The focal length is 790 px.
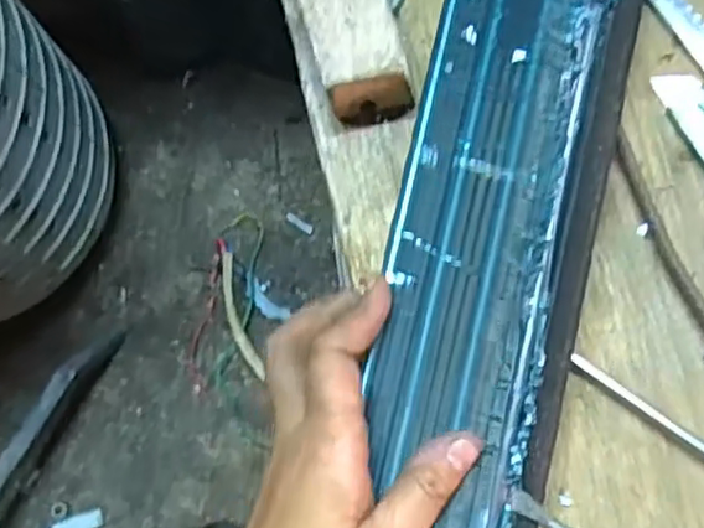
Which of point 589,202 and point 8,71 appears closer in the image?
point 589,202

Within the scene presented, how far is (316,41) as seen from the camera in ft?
1.164

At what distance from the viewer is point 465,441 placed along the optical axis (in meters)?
0.302

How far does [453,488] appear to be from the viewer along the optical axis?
0.298 m

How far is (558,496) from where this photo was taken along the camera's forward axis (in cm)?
32.9

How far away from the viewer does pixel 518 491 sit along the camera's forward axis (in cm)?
30.7

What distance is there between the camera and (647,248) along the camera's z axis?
1.140ft

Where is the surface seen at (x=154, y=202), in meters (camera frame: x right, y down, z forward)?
(-0.182, -0.057, 0.754)

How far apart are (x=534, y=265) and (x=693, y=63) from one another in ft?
0.432

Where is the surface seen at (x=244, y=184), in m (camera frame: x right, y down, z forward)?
(-0.098, -0.074, 0.748)

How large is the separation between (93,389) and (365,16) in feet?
1.618

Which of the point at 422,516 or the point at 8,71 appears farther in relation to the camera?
the point at 8,71

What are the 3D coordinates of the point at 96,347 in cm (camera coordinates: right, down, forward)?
(-22.0, 7.3, 70.1)

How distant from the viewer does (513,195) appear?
12.98 inches

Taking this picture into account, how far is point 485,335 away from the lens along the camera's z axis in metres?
0.322

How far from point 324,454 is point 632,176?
0.183 m

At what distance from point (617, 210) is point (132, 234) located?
1.668 ft

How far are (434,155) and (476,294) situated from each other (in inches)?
2.50

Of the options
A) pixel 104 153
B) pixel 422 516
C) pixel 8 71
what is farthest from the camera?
pixel 104 153

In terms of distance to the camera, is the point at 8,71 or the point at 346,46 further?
the point at 8,71

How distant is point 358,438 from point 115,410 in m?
0.477

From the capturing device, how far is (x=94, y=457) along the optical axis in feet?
2.339

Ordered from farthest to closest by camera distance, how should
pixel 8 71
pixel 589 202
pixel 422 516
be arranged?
pixel 8 71, pixel 589 202, pixel 422 516
